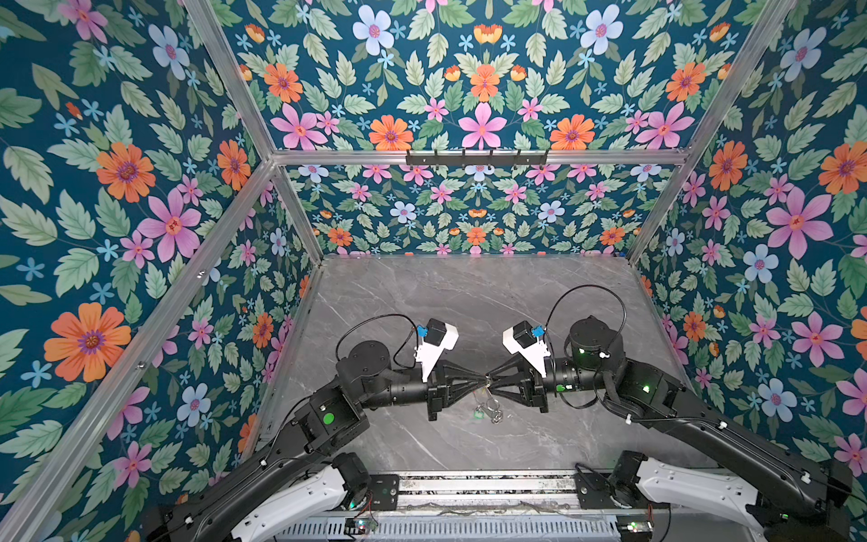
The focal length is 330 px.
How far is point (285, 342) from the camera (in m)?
1.065
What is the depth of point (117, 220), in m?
0.551
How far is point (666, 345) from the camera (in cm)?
105.4
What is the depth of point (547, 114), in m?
0.873
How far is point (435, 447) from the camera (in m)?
0.826
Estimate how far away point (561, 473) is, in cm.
78.6
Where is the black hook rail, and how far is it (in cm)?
(462, 158), 93.6 cm
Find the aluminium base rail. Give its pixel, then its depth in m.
(527, 506), 0.739 m
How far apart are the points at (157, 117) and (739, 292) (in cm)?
131.5
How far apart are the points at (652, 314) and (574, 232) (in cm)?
38.3
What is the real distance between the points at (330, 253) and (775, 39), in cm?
135.5
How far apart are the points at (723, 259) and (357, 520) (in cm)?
108.8
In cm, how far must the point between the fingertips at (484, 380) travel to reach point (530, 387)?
7.6
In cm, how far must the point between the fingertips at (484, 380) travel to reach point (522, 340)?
10.1
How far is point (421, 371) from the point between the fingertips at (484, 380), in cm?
11.1
